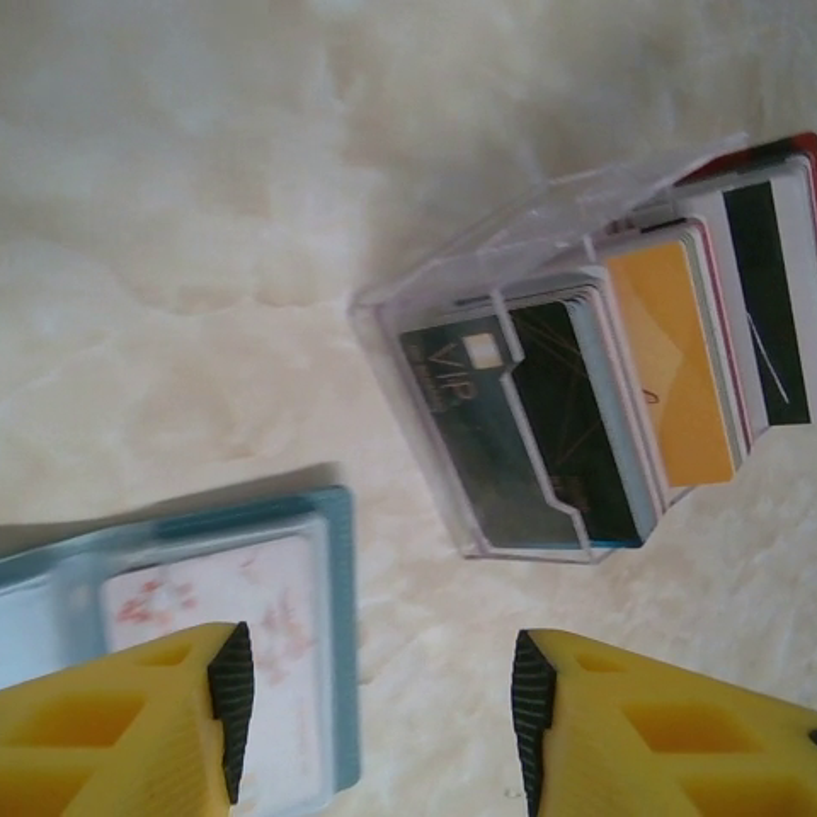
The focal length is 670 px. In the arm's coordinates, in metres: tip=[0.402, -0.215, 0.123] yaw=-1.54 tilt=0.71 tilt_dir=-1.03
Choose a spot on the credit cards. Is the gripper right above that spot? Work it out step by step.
Credit cards: pixel (674, 366)
Where the gripper would land: (148, 501)
Gap right in the image ≈ 0.138 m
Gap up in the image ≈ 0.035 m
Image right, in the arm's axes = (cos(yaw), sin(yaw)) = (cos(-1.54), sin(-1.54)) = (0.031, -1.000)
Image up, in the arm's axes = (-sin(yaw), cos(yaw)) = (1.000, 0.031)
Move = gap right × image right + gap up × image up = 0.138 × (0.031, -1.000) + 0.035 × (1.000, 0.031) = (0.039, -0.137) m
Goal = tip + move = (0.402, -0.215) + (0.039, -0.137) = (0.441, -0.352) m
Length of the move = √(0.039² + (-0.137)²) = 0.142 m
Lined up (within 0.02 m)? 0.142 ≥ 0.02, so no
